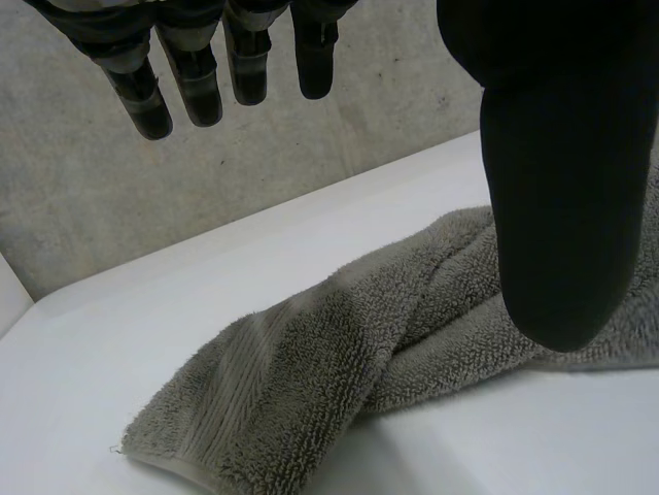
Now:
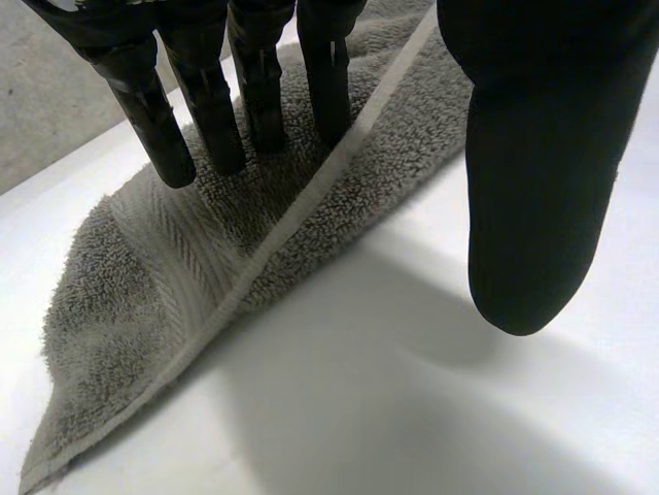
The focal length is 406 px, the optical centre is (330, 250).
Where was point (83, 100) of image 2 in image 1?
[271, 176]
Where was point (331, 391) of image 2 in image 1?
out of view
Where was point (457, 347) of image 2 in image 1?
out of view
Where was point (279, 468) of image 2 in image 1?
out of view
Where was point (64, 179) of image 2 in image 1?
[240, 239]
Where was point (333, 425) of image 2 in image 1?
out of view
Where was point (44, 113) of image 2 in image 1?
[239, 182]
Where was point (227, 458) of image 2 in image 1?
out of view
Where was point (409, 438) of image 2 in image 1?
out of view
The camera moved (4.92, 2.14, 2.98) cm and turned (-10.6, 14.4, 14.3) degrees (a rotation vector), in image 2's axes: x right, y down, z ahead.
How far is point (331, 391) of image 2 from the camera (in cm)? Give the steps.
Match in image 1: out of view, so can't triangulate
Depth ≈ 26.7 cm
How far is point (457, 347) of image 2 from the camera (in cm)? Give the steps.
Match in image 1: out of view, so can't triangulate
Depth ≈ 27.5 cm
